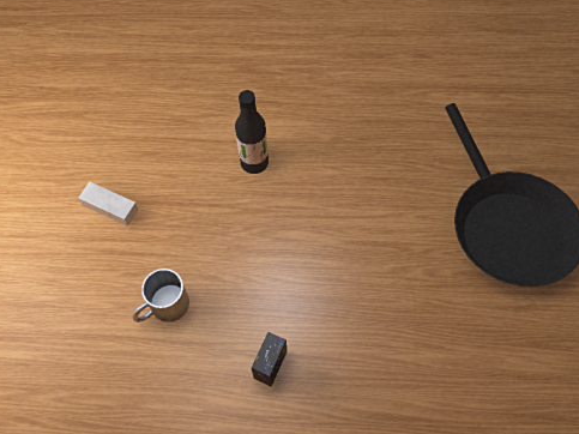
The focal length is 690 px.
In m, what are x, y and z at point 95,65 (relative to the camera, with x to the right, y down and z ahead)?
(-0.455, -0.355, 1.572)

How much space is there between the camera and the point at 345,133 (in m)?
1.475

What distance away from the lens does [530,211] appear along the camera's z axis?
1382 millimetres

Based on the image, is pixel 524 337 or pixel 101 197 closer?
pixel 524 337

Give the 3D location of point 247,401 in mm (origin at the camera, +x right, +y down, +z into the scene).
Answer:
(-75, 326, 1229)

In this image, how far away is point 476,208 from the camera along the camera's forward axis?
1.387m

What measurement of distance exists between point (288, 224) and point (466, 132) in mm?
403

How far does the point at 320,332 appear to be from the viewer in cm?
128.3

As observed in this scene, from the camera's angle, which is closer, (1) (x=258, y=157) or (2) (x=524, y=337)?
(2) (x=524, y=337)

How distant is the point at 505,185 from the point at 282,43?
23.36 inches

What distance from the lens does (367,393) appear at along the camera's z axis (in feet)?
4.045

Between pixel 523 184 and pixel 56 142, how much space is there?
981 mm

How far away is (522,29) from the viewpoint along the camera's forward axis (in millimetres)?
1592

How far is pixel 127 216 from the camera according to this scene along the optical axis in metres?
1.364

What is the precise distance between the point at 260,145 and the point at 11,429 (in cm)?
69.4

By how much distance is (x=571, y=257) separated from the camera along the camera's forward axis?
1316 millimetres
